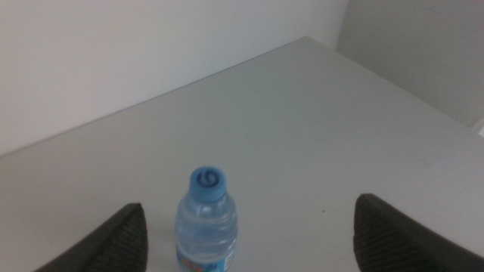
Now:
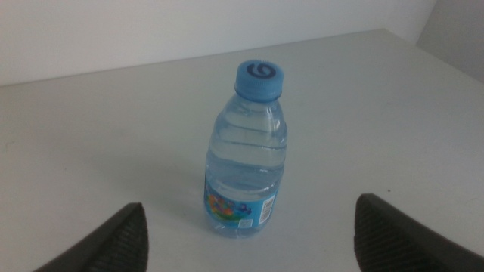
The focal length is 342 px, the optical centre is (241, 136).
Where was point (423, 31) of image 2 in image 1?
[344, 29]
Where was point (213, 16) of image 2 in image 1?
[153, 64]
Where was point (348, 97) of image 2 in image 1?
[284, 123]
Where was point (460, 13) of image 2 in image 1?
[373, 13]
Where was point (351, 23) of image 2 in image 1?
[279, 38]
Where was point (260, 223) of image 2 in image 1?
[225, 269]
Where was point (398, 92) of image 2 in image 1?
[325, 108]
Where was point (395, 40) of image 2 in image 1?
[320, 48]
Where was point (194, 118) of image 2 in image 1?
[154, 172]
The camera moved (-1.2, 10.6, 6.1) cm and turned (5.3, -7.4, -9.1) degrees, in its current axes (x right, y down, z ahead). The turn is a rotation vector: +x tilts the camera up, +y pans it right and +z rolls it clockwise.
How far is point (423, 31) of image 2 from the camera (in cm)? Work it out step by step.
Match in image 1: (344, 29)
Lens distortion: small
With the camera's turn undone = (344, 29) rotated by (-5.3, 7.4, 9.1) degrees = (405, 80)
Shift in y = 80 - 31 = 49 px
Pixels from centre = 80 - 136 = -56 px
Depth = (focal length · move down - pixels from centre · move ahead) / shift = (342 · 10.6 - (-56) · 6.1) / 49 = (3625.2 - (-341.6)) / 49 = 3966.8 / 49 = 81.0 cm
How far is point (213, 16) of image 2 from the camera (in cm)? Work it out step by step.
Match in image 1: (153, 64)
Lens distortion: small
With the camera's turn undone = (153, 64) rotated by (-5.3, 7.4, 9.1) degrees = (209, 89)
Shift in y = 89 - 16 = 73 px
Pixels from centre = 89 - 136 = -47 px
Depth = (focal length · move down - pixels from centre · move ahead) / shift = (342 · 10.6 - (-47) · 6.1) / 73 = (3625.2 - (-286.7)) / 73 = 3911.9 / 73 = 53.6 cm
